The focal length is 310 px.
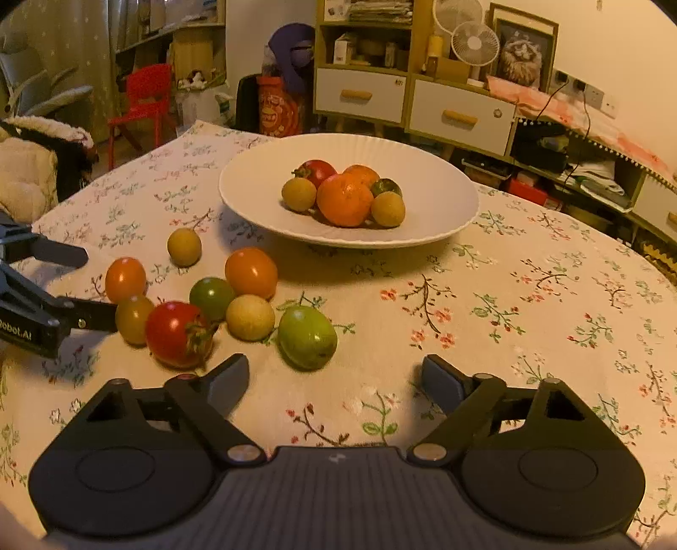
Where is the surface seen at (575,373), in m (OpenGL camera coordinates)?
(0.149, -0.053, -0.148)

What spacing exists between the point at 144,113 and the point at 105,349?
5.133ft

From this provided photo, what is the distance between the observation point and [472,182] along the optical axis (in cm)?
24.5

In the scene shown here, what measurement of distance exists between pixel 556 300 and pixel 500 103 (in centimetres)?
95.3

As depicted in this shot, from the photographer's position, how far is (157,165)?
36.5 cm

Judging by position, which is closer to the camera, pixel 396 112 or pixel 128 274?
pixel 128 274

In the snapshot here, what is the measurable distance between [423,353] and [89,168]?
27.35 inches

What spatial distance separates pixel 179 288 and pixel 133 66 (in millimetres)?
2392

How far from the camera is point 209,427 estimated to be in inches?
2.46

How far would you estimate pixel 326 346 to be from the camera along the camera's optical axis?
0.147 metres

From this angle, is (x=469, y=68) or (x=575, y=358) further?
(x=469, y=68)

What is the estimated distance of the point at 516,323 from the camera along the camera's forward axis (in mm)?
182

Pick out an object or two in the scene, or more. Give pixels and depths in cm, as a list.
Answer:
- white ribbed plate (423, 191): 26.9 cm
- table (529, 305): 19.4 cm

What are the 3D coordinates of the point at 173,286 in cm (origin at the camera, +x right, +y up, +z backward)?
(-11.3, 0.1, -20.0)

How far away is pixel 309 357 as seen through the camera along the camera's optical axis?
14.6 cm

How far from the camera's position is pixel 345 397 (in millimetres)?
144

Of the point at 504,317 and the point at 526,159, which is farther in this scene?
the point at 526,159

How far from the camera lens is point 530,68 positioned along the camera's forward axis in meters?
0.831
